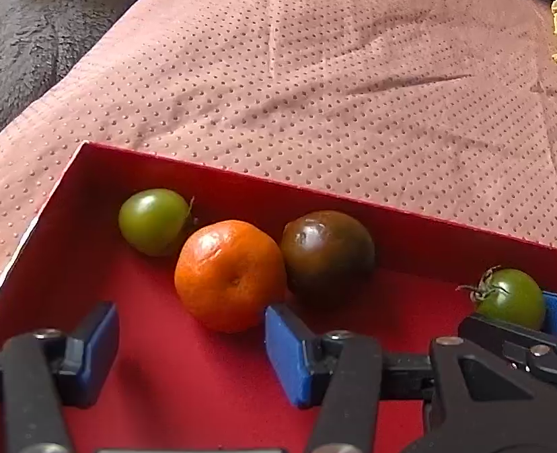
The spot at (139, 17) is how far from the camera? Answer in a sentence.
Measured from the camera, the spot at (139, 17) is 33.8cm away.
I want to know how far the spot at (358, 85) is from the spot at (173, 175). Answer in a sentence.
Taking depth into account, the spot at (358, 85) and the spot at (173, 175) are 14.5cm apart.
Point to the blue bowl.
I can't answer that: there isn't a blue bowl in the photo.
camera to the mandarin distance pls
Answer in a sentence.
The camera sees the mandarin at a depth of 16.5cm.
Point to the dark tomato, then give the depth in centimeters.
(329, 257), 17.9cm
Which one's nearer, the small green tomato at (154, 222) or the spot at (447, 298)? Answer in a sentence.
In the depth comparison of the small green tomato at (154, 222) and the spot at (447, 298), the closer one is the small green tomato at (154, 222).
